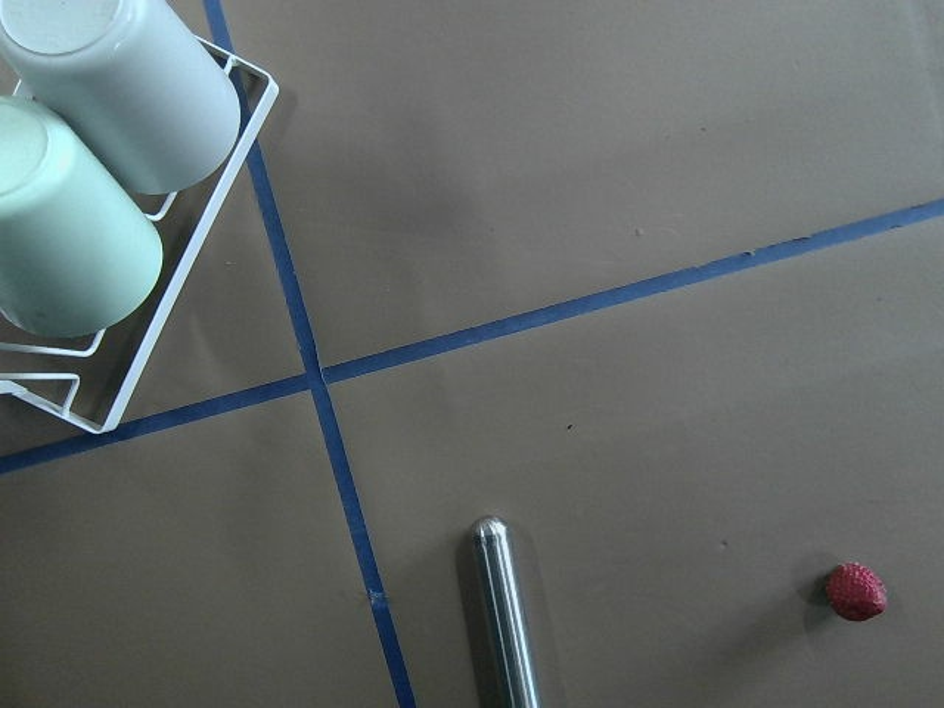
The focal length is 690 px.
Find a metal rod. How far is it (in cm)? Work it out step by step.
Position in the image: (490, 531)
Endpoints: (488, 617), (523, 610)
Size in the image = √((523 - 488)² + (617 - 610)²) = 36 px
Real size ≈ 2.0 cm
Distance = focal length × real size / size in the image = 690 × 2.0 / 36 = 38.3 cm
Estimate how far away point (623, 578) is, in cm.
40.4
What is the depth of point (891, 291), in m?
0.404
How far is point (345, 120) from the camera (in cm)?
40.0
